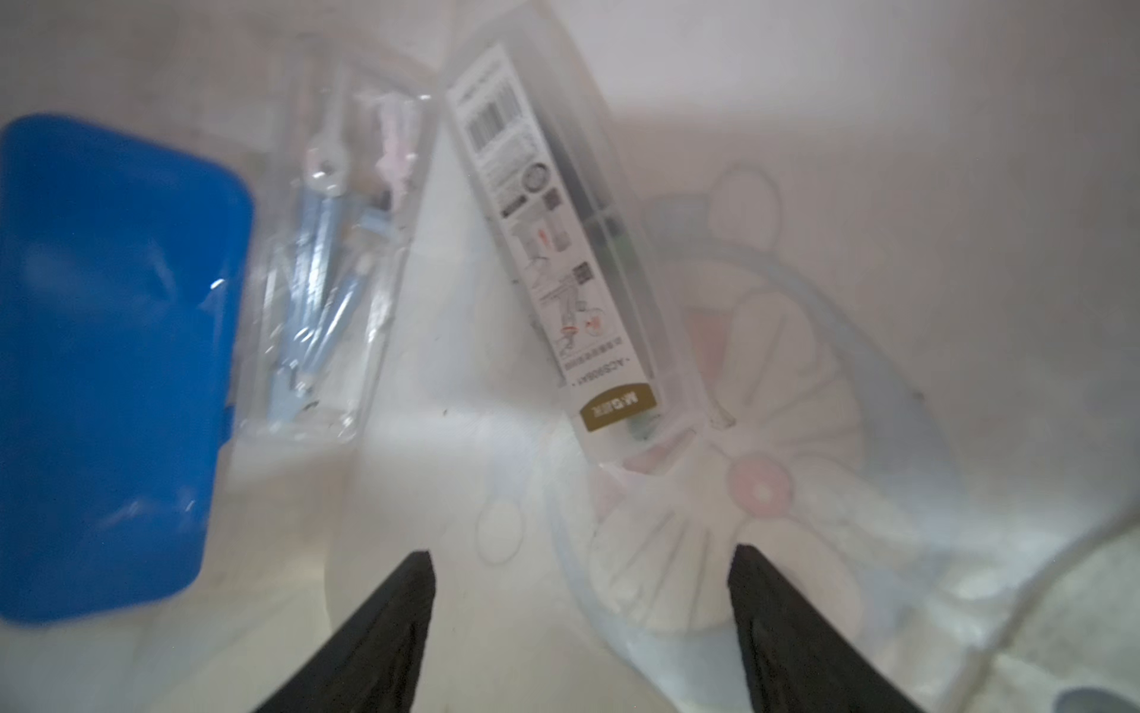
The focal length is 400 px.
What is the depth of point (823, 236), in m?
0.117
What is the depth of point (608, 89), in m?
0.128
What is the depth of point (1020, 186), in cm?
10.0
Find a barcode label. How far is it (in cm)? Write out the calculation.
Position in the image: (500, 112)
Edges: (470, 138), (515, 96)
Span in the image = sqrt((515 - 470)**2 + (138 - 96)**2) = 62 px
Physical span ~ 2.1 cm
Depth = focal length * physical span / span in the image = 400 * 2.1 / 62 = 13.5 cm
